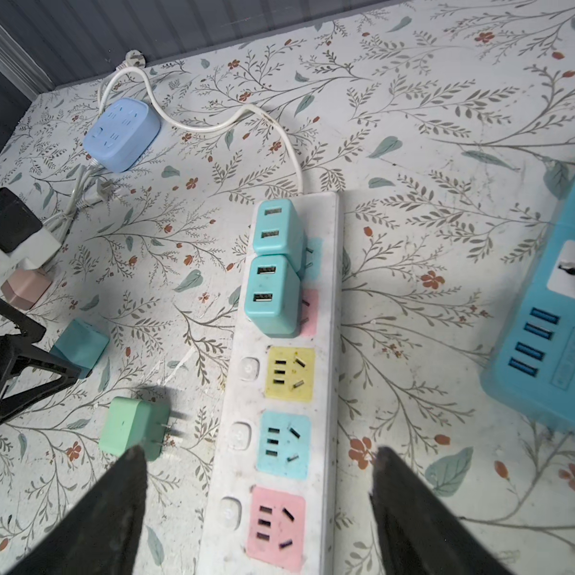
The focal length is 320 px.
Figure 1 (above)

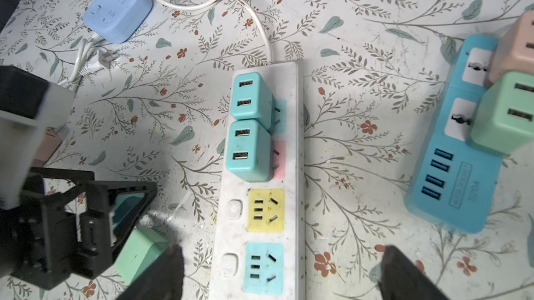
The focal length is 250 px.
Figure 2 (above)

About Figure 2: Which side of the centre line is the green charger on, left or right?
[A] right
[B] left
[A]
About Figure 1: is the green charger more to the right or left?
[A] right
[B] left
[B]
